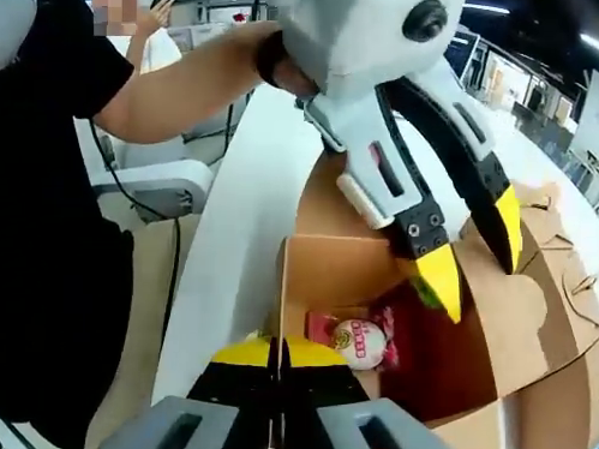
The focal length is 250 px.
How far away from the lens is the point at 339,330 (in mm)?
152

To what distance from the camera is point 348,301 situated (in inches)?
6.69

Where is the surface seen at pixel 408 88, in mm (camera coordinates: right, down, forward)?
(59, -70, 110)

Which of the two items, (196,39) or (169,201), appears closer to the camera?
(169,201)

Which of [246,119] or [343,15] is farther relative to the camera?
[246,119]

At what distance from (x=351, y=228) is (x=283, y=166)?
203mm

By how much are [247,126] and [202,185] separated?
13.6 cm

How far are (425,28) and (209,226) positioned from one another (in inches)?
9.02

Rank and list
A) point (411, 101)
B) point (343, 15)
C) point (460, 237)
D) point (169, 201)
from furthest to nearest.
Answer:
point (169, 201)
point (460, 237)
point (411, 101)
point (343, 15)

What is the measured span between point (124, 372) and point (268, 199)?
0.856 feet

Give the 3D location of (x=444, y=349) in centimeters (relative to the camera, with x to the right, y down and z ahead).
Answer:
(8.6, 7.3, 11.7)

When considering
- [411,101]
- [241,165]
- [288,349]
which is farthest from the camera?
[241,165]

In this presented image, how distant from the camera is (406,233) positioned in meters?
0.104

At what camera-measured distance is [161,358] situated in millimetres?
141

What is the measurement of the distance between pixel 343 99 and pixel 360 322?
131mm

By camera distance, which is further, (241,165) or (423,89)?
(241,165)

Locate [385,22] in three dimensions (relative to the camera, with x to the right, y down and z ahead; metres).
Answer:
(0.031, -0.068, 0.062)

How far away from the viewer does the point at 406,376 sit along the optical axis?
13.9cm

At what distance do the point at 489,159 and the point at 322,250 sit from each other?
0.107 metres

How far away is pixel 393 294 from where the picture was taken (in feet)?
0.549

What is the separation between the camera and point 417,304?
15.3 cm

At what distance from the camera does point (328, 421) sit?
50mm

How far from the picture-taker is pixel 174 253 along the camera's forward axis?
32.4 cm
